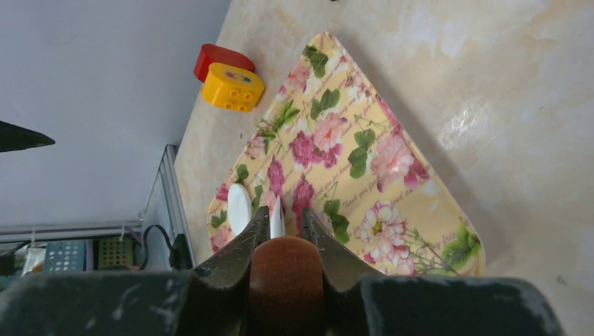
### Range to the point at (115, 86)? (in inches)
About 20.2 in from the camera.

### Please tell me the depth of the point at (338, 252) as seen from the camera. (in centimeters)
The depth is 9.5 cm.

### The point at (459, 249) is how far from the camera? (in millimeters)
164 mm from the camera.

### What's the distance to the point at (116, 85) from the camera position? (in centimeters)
Looks like 51.3 cm.

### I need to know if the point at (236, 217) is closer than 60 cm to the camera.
Yes.

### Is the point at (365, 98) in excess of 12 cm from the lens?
Yes.

